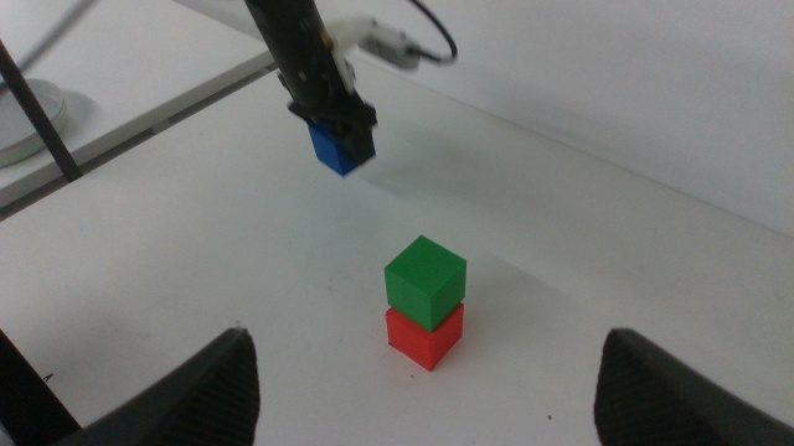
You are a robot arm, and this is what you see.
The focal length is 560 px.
width of the green cube seen at 426,273 less than 6 in?
[A] Yes [B] No
-> [A] Yes
The location of the red cube seen at 423,345: how do I move the green cube seen at 426,273 there, using the camera's left/right, up/down and forward/back?
[A] 0.0 in left, then 2.6 in up, then 1.4 in forward [B] 0.0 in left, then 2.6 in down, then 1.4 in forward
-> [B] 0.0 in left, then 2.6 in down, then 1.4 in forward
